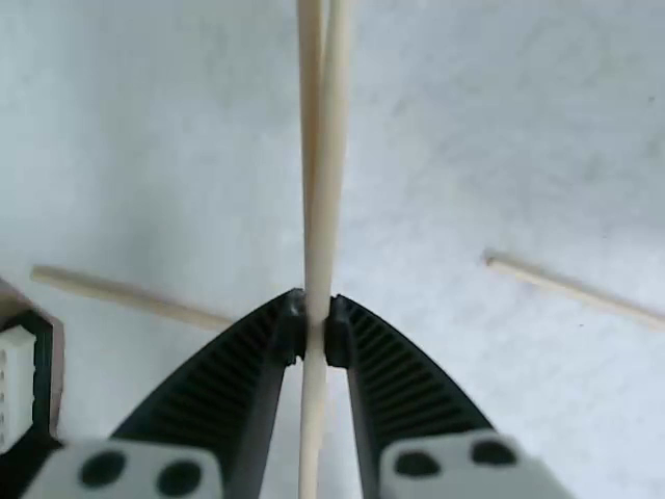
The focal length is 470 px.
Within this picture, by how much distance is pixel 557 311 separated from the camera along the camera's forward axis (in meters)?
0.22

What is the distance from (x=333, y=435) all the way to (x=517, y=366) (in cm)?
9.8

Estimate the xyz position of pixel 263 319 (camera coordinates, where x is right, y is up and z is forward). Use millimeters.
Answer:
(-16, -19, 119)

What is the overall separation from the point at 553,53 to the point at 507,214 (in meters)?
0.07

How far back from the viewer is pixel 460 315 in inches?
8.75

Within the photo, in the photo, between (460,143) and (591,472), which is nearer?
(460,143)

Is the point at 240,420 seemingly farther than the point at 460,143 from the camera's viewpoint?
No

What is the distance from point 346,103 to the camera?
188mm

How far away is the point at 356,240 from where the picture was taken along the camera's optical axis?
21.4cm

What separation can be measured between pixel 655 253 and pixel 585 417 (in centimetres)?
8.6

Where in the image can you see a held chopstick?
[310,156]

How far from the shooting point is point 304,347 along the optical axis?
0.431 feet

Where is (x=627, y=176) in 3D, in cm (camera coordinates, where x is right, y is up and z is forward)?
(13.0, 2.9, 20.4)

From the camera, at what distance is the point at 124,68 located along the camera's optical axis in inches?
7.82

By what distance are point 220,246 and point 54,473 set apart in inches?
5.92

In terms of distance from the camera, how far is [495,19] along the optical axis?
191 millimetres

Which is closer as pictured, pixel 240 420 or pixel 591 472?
pixel 240 420

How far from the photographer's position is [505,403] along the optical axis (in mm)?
232
